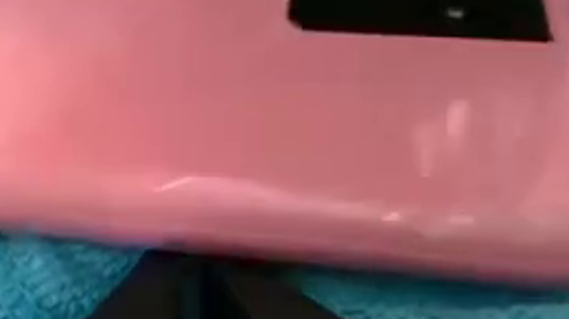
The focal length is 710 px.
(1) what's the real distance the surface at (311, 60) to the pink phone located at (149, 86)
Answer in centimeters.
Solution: 2.4
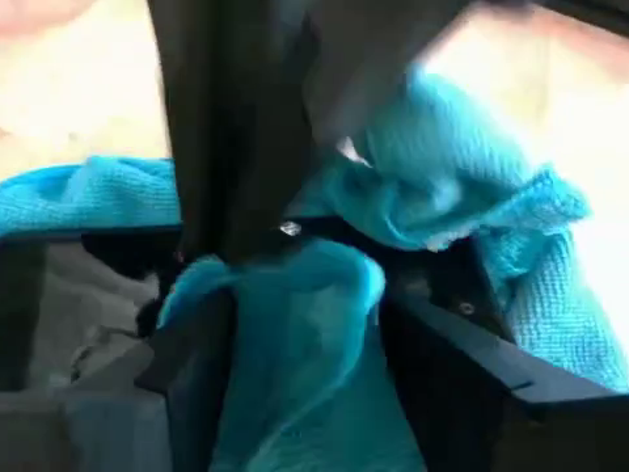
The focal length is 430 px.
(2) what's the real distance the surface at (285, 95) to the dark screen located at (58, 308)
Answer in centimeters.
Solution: 8.9
